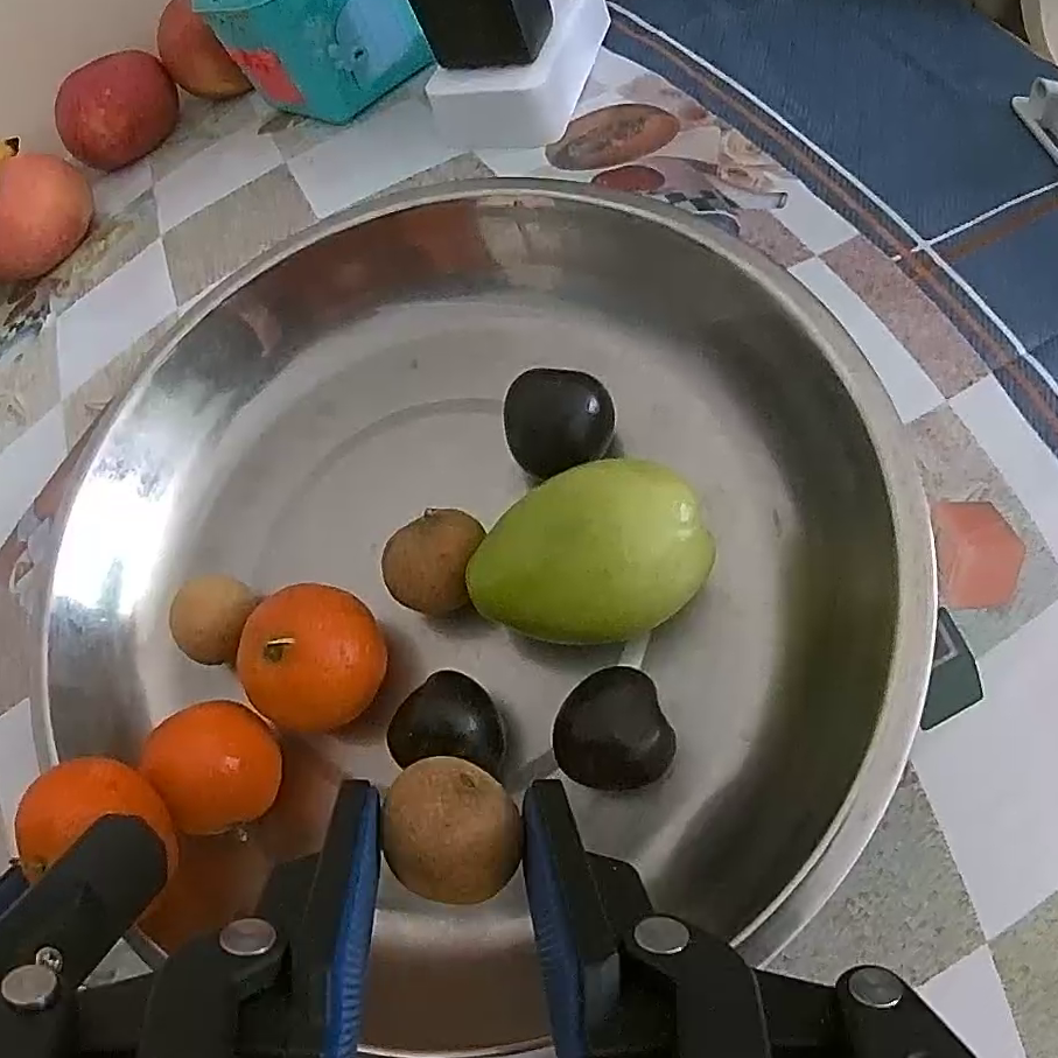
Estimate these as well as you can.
1. To end up at the green fruit at x=604, y=551, should the brown kiwi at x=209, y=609 be nudged left or right?
Right
2. Going by the photo, to move the brown round fruit at x=455, y=829 to where the brown kiwi is, would you go right or left?
Left
3. In the image, should the brown round fruit at x=455, y=829 move up or down to reach the brown kiwi?
Up
4. What displacement of the brown round fruit at x=455, y=829, in camera-frame left/right, up/down and forward/back, would make it coincide with the steel bowl at x=326, y=398?
Left 3.9 centimetres, up 10.5 centimetres and forward 10.4 centimetres
5. Compared with 6 centimetres, is the green fruit at x=604, y=551 wider? (Y/N)
N
6. To place the green fruit at x=604, y=551 at the brown round fruit at x=455, y=829, would a person move it down or up in the picture?
Down
